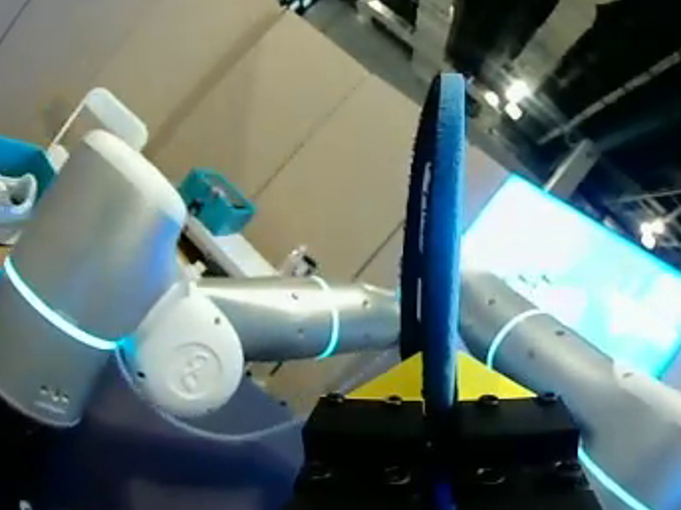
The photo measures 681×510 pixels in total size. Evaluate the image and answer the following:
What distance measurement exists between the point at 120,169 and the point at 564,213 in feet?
5.448

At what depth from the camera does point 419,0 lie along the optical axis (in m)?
5.865

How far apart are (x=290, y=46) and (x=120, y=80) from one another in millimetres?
1085

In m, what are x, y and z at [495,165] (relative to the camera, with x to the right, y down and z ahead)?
(0.806, -0.465, 2.059)

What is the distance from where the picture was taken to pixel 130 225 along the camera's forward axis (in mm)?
228

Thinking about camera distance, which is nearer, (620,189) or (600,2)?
(600,2)

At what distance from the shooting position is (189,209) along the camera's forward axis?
1.841 meters

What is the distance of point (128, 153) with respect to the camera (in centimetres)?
23.7

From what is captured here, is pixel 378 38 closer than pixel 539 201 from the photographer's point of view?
No

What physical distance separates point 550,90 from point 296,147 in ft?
16.018

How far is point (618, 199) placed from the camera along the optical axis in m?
6.063

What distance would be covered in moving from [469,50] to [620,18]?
9.826 feet

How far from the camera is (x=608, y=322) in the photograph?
1.271m

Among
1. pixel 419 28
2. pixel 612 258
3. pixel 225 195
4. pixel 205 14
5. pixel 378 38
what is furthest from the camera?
pixel 378 38

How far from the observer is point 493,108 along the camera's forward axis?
689.7cm

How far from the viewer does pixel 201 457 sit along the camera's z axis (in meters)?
0.641

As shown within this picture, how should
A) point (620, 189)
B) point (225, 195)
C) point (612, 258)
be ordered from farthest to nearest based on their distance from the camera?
1. point (620, 189)
2. point (225, 195)
3. point (612, 258)

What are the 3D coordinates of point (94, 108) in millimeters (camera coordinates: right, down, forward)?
(-1270, -640, 1741)

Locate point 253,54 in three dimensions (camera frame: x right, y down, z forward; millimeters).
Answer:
(-611, -1224, 2421)

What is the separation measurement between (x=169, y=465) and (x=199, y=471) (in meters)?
0.057

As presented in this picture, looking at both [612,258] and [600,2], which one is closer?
[612,258]

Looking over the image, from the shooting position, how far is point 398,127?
2.203 meters

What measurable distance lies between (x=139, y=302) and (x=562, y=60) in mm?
5909
